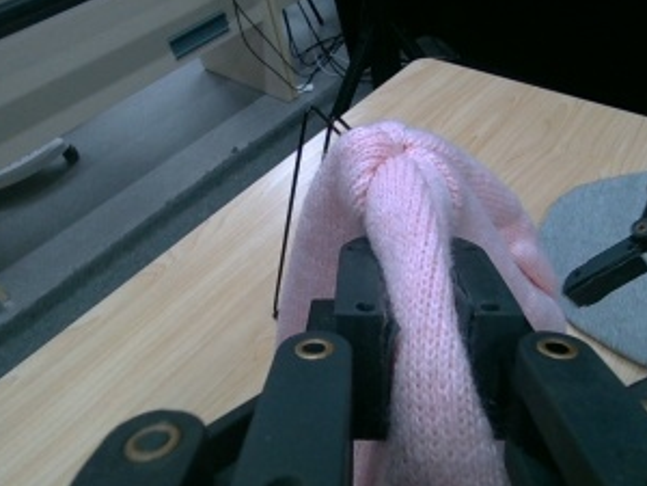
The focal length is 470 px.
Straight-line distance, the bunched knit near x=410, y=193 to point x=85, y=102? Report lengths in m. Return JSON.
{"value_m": 1.440}

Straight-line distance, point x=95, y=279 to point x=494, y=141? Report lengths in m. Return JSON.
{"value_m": 1.200}

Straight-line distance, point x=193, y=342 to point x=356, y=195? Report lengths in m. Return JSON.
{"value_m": 0.381}

